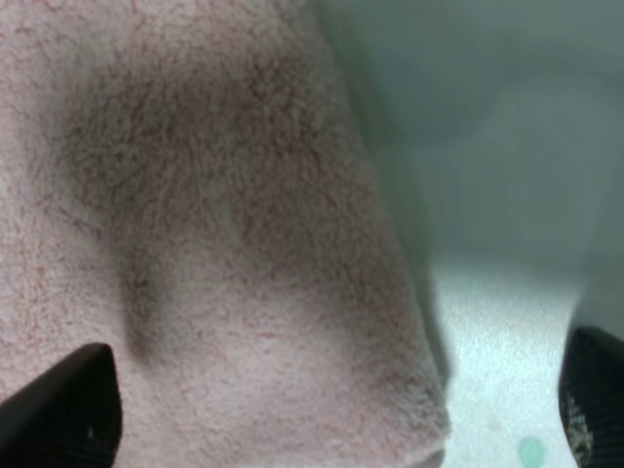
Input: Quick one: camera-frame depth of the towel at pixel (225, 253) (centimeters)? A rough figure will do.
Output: roughly 12 cm
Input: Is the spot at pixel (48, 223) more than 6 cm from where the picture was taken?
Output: yes
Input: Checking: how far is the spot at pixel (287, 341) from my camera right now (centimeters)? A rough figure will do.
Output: roughly 12 cm
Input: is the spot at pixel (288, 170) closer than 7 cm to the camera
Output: no
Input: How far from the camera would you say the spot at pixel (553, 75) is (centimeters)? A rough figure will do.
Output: roughly 10 cm
